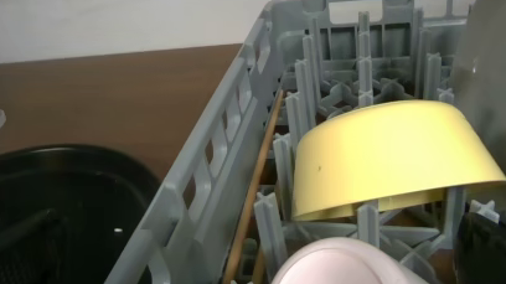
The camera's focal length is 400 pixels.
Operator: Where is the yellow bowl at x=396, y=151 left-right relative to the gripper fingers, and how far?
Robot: That's 3 inches to the right.
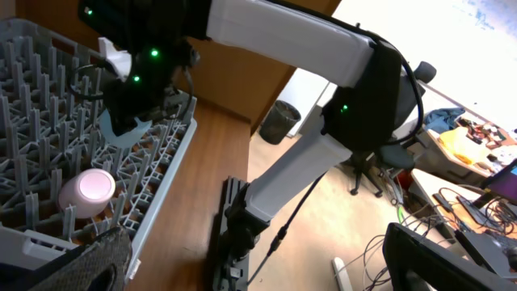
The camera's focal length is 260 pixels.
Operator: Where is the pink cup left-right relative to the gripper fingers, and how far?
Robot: That's 10 inches to the left.
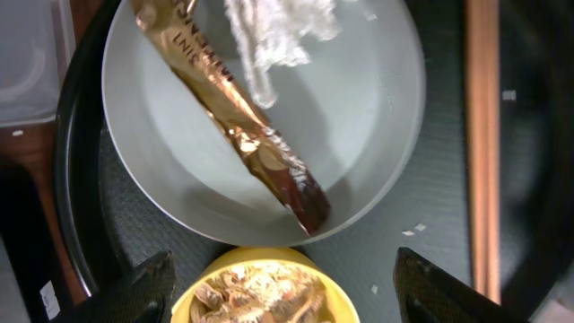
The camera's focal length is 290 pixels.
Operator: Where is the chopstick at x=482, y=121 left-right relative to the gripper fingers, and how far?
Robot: That's 6 inches to the right.
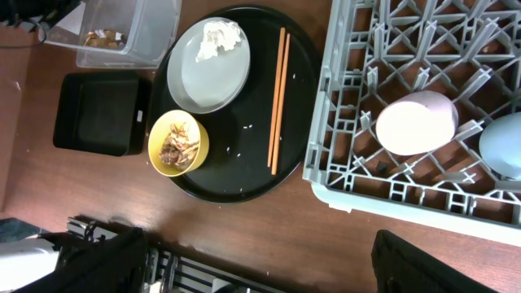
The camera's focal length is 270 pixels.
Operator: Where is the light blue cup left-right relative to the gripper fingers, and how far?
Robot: That's 10 inches to the right.
